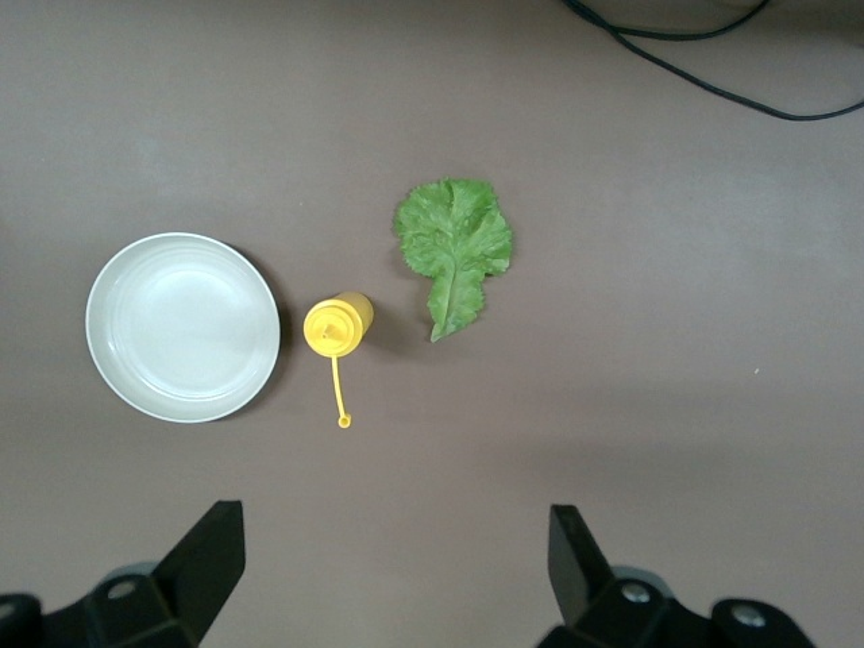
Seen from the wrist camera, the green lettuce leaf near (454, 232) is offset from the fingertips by three centimetres to the right.
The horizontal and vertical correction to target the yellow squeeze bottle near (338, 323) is six centimetres to the left and three centimetres up.
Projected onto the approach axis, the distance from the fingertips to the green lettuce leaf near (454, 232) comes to thirty-nine centimetres.
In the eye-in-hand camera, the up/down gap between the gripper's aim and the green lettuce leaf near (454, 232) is eleven centimetres up.
